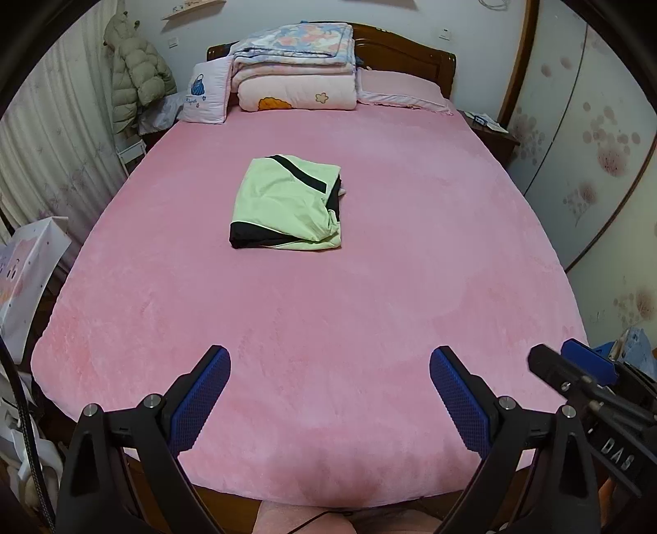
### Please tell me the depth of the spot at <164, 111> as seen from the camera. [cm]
127.4

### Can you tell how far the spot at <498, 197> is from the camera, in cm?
83.1

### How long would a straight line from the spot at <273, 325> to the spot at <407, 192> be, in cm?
60.6

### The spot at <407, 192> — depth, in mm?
784

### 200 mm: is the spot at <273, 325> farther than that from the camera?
yes

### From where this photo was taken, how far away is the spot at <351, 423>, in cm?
41.0

